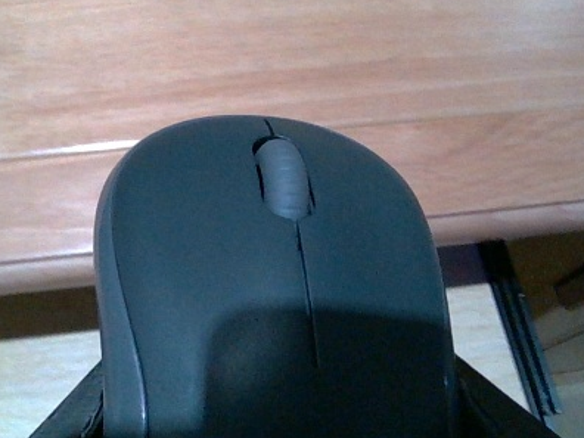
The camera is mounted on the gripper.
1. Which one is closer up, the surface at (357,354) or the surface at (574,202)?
The surface at (357,354).
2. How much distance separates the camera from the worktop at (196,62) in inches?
Approx. 8.8 in.
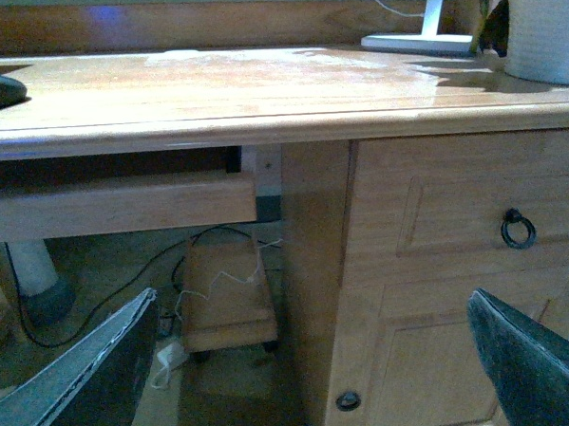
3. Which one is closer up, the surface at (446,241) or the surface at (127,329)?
The surface at (127,329).
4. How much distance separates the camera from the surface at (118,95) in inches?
Approx. 16.4 in.
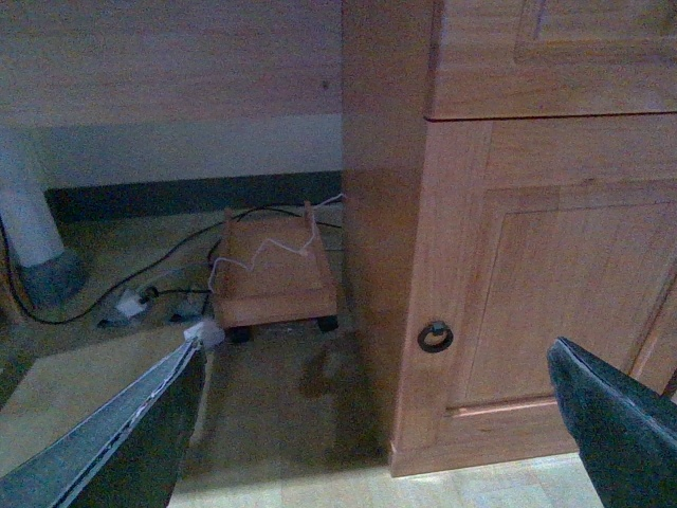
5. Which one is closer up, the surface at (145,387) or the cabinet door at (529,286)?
The surface at (145,387).
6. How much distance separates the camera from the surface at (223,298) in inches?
Approx. 37.4 in.
